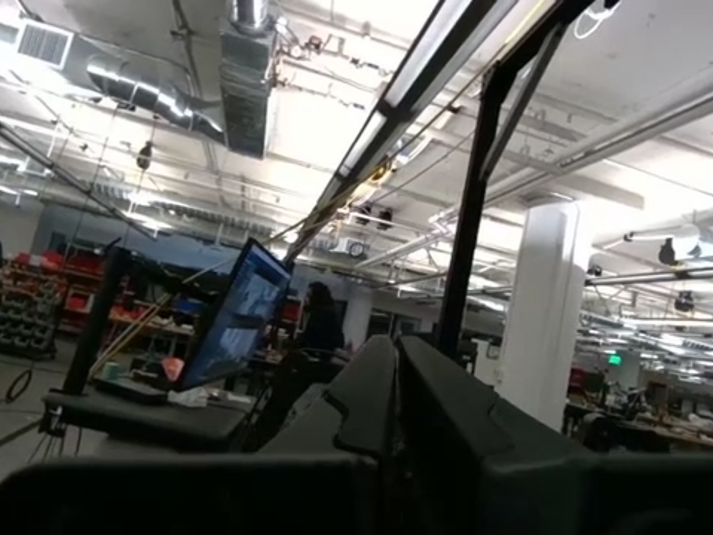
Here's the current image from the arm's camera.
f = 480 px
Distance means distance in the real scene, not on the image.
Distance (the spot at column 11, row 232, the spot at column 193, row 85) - 287 centimeters.
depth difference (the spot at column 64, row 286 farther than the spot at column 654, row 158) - 165 centimeters.
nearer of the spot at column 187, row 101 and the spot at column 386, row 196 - The spot at column 187, row 101.
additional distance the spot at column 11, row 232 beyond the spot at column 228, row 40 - 227 centimeters.
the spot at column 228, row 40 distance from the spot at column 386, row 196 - 271 centimeters.
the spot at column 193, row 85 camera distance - 370 centimeters.
